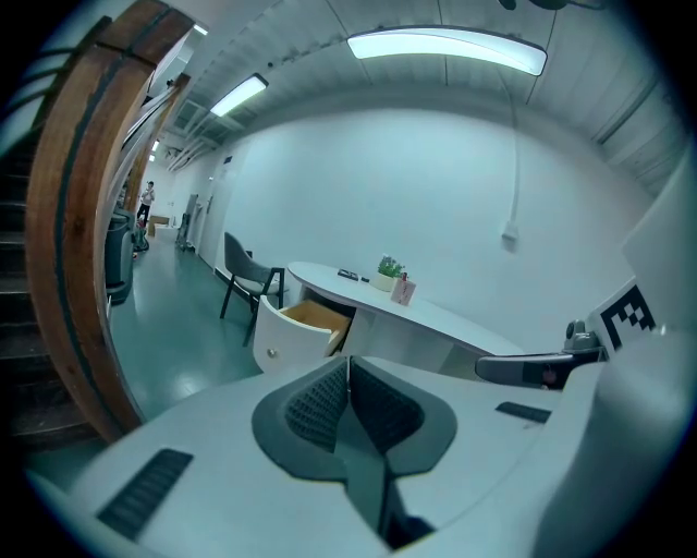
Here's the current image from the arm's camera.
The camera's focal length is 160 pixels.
Need to know the nearer one: the drawer at (301, 326) or the spot at pixel (368, 165). the drawer at (301, 326)
Need to know the nearer one: the spot at pixel (264, 204) or the spot at pixel (352, 202). the spot at pixel (352, 202)
Need to know the nearer one: the spot at pixel (284, 396) or the spot at pixel (314, 174). the spot at pixel (284, 396)
Need to know the nearer one: the spot at pixel (417, 229) or the spot at pixel (294, 178). the spot at pixel (417, 229)
